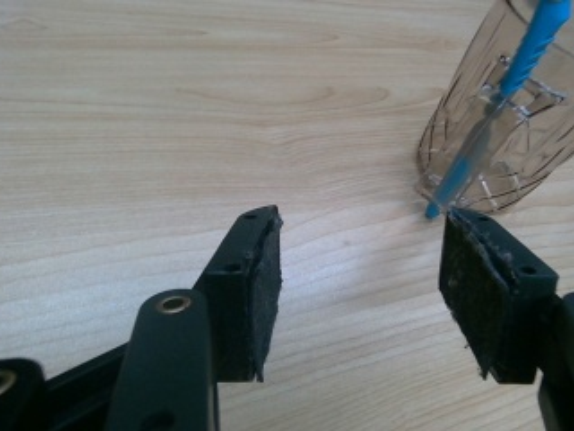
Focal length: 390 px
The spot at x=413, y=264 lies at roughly 0.193m from the camera.
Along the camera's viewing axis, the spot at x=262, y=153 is 0.218m out.
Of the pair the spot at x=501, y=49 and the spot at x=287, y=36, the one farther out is the spot at x=287, y=36.
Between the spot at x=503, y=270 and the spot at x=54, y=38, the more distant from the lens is the spot at x=54, y=38.
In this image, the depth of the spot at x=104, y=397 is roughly 0.065m.
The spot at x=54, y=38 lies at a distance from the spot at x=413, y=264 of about 0.243m.
